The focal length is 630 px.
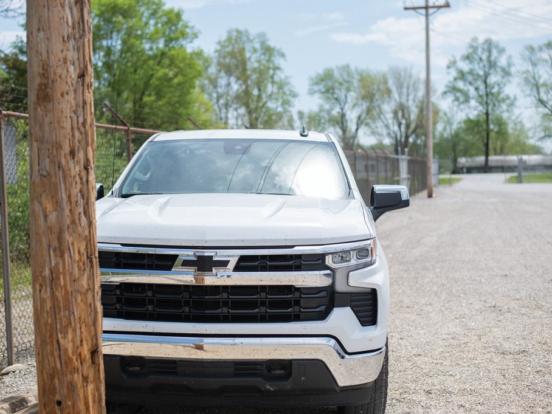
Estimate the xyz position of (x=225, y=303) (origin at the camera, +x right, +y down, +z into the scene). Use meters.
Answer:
(-0.26, 0.50, 3.26)

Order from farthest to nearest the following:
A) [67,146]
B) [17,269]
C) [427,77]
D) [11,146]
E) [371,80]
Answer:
[371,80] → [427,77] → [17,269] → [11,146] → [67,146]

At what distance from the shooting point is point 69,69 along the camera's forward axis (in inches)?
103

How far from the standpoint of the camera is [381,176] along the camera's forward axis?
2324 centimetres

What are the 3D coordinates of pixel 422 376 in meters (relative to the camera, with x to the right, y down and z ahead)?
(1.13, 1.31, 4.82)

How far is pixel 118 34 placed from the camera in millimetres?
36323

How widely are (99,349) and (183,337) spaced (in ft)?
1.75

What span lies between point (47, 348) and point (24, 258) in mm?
5810

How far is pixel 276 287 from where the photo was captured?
3275 millimetres

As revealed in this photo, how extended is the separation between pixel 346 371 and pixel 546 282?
19.8 feet

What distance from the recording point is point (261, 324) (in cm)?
322

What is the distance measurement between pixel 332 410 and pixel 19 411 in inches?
79.4

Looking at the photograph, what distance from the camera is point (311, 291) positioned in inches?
128

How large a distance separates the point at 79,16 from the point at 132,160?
7.68 ft

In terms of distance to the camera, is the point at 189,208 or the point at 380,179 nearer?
the point at 189,208

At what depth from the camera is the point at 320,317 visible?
3.26 m

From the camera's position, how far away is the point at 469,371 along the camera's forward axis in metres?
4.91

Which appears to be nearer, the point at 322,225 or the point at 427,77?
the point at 322,225

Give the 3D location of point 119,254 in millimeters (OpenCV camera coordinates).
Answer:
(-836, 253, 3339)

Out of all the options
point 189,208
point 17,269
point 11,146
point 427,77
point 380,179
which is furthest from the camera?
point 427,77

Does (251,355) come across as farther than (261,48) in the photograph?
No

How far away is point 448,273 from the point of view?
9265mm

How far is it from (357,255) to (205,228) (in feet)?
2.71
